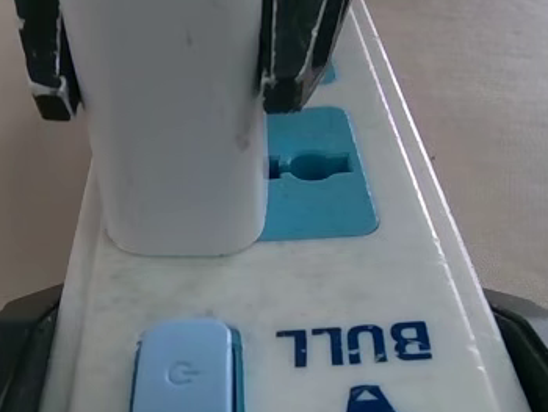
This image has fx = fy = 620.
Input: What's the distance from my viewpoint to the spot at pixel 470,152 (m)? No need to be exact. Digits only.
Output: 0.17
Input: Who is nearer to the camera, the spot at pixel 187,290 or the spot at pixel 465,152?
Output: spot at pixel 187,290
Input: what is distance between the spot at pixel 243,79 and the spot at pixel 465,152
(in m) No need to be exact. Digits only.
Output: 0.10
